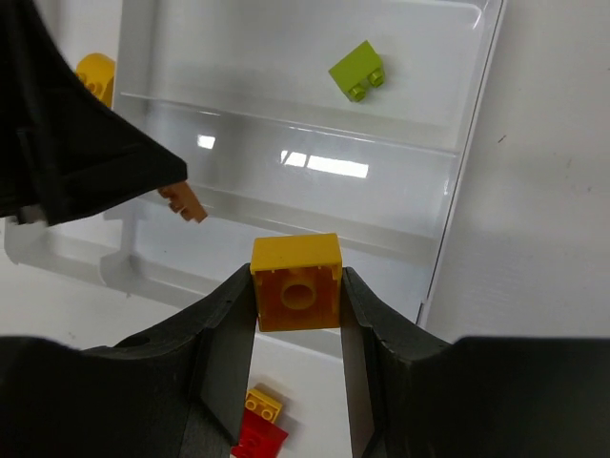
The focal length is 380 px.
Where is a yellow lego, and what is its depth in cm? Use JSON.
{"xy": [295, 269], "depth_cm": 12.9}
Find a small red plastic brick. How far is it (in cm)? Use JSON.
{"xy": [261, 438], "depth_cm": 30.4}
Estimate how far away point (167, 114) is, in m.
0.32
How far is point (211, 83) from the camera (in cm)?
30.6
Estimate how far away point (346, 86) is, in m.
0.25
